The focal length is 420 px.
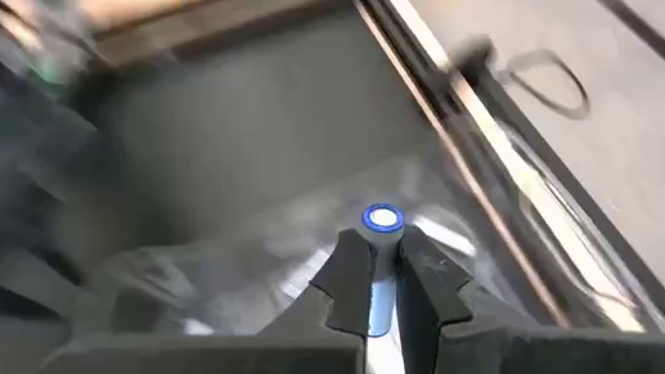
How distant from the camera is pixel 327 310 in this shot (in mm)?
66

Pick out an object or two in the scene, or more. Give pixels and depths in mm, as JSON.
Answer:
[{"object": "white battery", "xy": [381, 219], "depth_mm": 97}]

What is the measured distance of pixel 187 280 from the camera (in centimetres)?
32.5

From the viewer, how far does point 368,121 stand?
1.279 ft

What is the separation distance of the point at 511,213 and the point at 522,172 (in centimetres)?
3.8

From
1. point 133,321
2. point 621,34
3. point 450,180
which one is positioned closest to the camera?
point 133,321

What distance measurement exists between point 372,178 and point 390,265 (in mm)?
266

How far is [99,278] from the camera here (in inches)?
12.95

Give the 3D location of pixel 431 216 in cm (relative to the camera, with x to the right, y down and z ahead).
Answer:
(8.0, 2.4, 34.0)

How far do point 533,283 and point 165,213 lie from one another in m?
0.299

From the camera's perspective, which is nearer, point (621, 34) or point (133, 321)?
point (133, 321)

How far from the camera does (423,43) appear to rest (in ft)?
1.379

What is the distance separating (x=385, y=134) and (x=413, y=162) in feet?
0.126

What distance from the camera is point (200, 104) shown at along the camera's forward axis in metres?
0.409

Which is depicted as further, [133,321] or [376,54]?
[376,54]

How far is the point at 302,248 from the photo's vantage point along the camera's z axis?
33.3 centimetres

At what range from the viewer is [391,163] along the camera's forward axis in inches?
14.42

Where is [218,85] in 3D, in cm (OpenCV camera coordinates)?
(-11.6, -10.3, 42.0)
